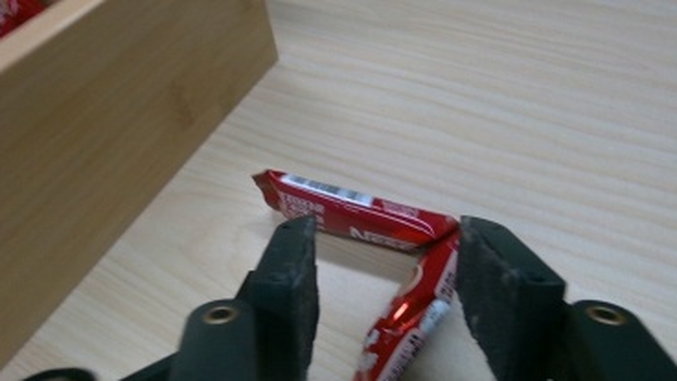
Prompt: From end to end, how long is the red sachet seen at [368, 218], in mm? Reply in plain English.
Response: The span of the red sachet seen at [368, 218] along its longest direction is 68 millimetres.

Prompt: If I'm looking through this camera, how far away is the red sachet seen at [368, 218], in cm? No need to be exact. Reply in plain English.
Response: The camera sees the red sachet seen at [368, 218] at a depth of 14 centimetres.

